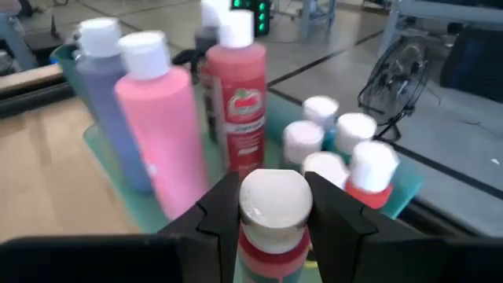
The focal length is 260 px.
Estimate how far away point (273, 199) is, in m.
0.091
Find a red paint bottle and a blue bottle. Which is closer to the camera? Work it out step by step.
Red paint bottle: at (374, 159), depth ~ 15.6 cm
Blue bottle: at (100, 67), depth ~ 18.8 cm
Comparison: 15.6 < 18.8
Answer: red paint bottle
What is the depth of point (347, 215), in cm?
6.9
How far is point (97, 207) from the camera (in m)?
0.258
